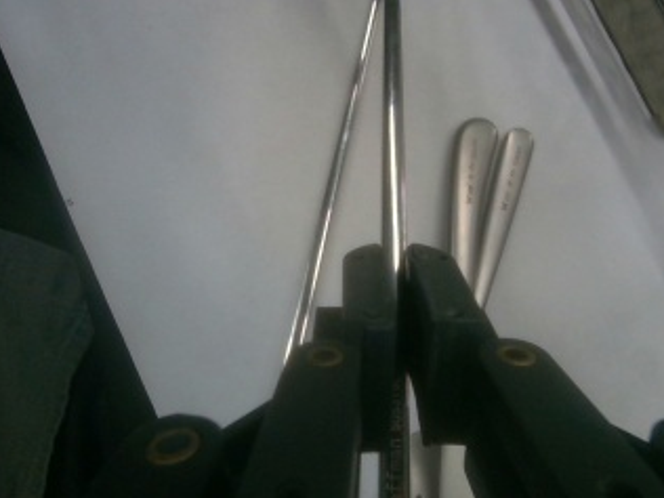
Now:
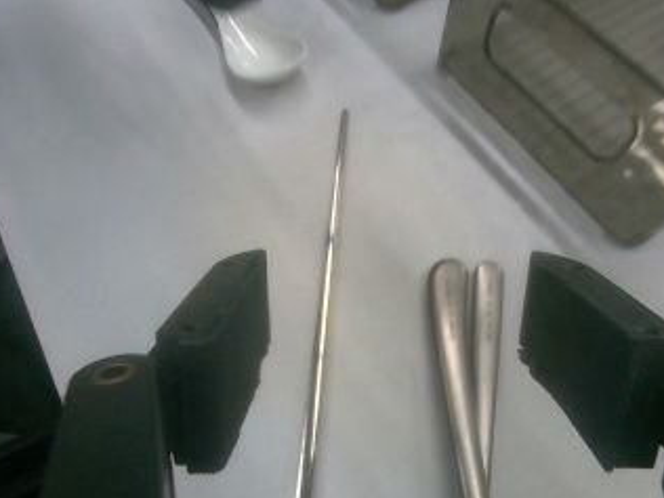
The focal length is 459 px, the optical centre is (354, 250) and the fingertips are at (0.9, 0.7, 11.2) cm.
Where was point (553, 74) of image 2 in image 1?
out of view
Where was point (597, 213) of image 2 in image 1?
[650, 95]
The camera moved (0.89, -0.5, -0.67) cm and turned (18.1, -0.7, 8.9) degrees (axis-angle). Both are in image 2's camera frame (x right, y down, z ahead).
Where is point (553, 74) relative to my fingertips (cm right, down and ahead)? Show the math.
Match in image 1: out of view, so can't triangulate
Estimated depth ≈ 20.0 cm
Right of the camera = (x − centre x) × depth / focal length = (553 − 354) × 20.0 / 459 = 8.7 cm
Down from the camera = (y − centre y) × depth / focal length = (74 − 250) × 20.0 / 459 = -7.7 cm
Offset = (right, down, depth) − fingertips = (8.7, -7.7, 20.0) − (0.9, 0.7, 11.2) = (7.8, -8.4, 8.8) cm
Between the fingers? no
